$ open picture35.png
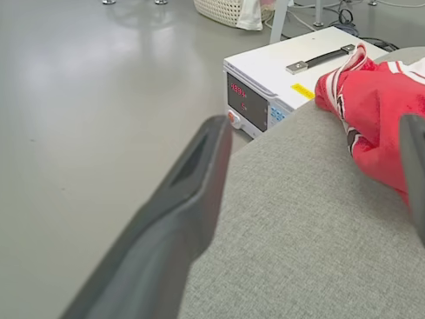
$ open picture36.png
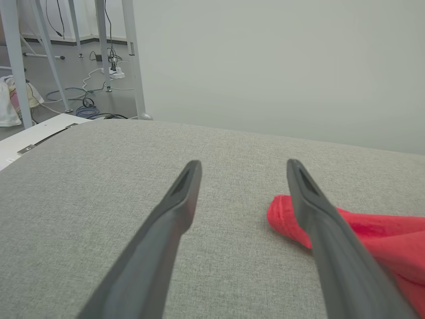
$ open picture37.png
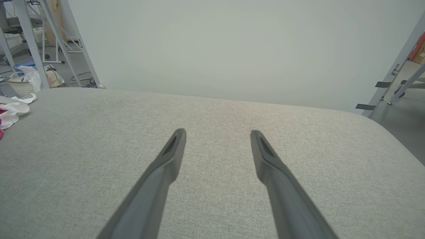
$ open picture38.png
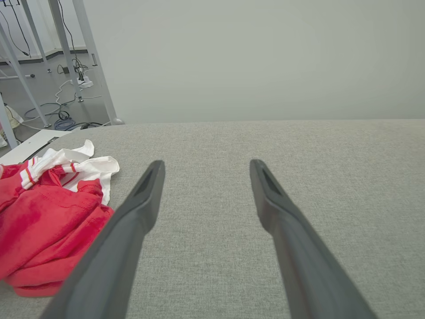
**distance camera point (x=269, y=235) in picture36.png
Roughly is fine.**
around 0.2 meters

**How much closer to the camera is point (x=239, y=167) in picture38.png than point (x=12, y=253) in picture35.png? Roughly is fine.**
0.5 meters

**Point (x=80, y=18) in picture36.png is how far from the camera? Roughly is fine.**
around 2.3 meters

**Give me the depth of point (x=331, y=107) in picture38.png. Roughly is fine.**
around 0.7 meters

